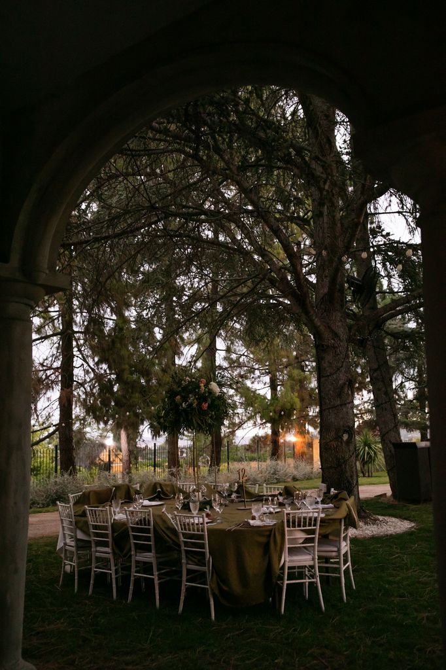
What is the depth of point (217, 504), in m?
6.133
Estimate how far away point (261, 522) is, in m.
5.195
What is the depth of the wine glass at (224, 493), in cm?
733.6
